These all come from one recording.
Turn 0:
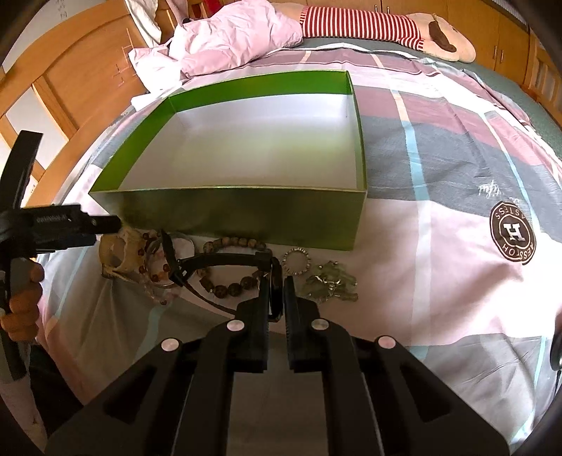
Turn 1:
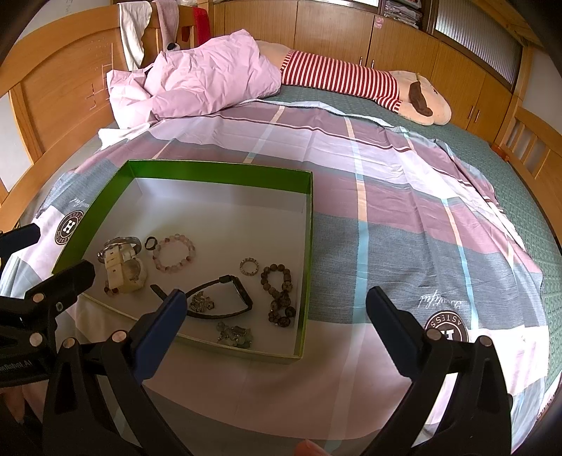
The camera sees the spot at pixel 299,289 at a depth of 22.6 centimeters.
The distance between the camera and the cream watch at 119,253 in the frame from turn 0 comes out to 20.6 centimeters.
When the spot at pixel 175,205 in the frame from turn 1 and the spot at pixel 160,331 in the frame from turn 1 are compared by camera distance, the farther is the spot at pixel 175,205 in the frame from turn 1.
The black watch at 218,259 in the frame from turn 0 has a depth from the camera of 13.5 centimeters.
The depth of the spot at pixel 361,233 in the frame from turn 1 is 28.4 centimeters.
